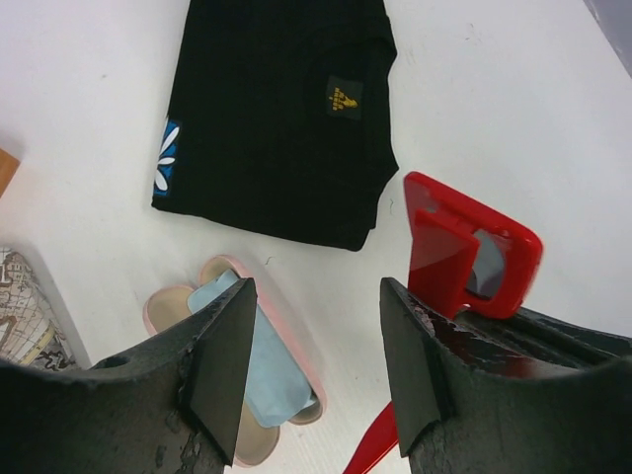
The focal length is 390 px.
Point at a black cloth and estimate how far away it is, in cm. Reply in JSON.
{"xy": [279, 104], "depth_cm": 37.6}
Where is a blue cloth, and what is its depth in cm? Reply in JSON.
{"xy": [277, 385], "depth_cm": 33.3}
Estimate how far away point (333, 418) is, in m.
0.34
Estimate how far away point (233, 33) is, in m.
0.38
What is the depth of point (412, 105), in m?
0.42
